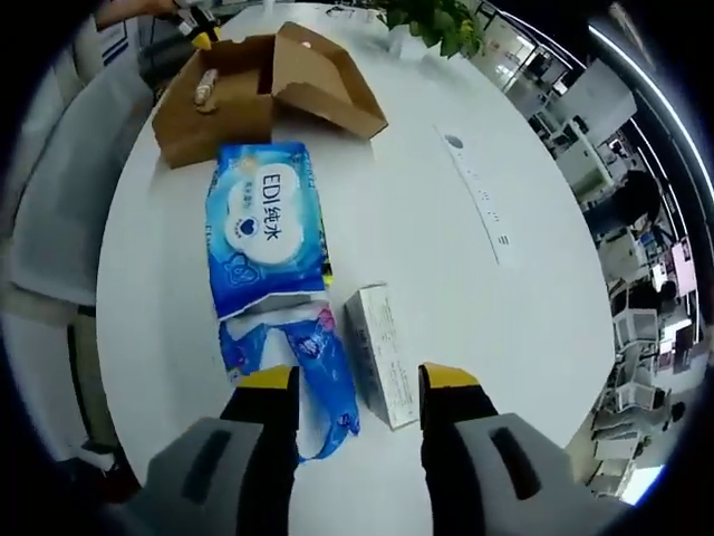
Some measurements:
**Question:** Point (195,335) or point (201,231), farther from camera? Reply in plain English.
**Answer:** Between point (195,335) and point (201,231), the greater distance from the camera belongs to point (201,231).

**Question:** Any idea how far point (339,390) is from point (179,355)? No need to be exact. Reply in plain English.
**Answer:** Going straight from point (339,390) to point (179,355) covers 17 cm.

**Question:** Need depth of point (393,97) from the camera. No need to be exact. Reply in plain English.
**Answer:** Point (393,97) sits 39 cm from the camera.

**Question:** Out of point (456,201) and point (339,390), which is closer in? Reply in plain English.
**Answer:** Between point (456,201) and point (339,390), the one closer to the camera is point (339,390).

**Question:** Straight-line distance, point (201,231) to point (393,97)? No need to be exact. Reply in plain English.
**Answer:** Straight-line distance, point (201,231) to point (393,97): 43 cm.

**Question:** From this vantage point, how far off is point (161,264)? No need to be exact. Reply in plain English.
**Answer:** The z-distance from the camera to point (161,264) is 19 cm.

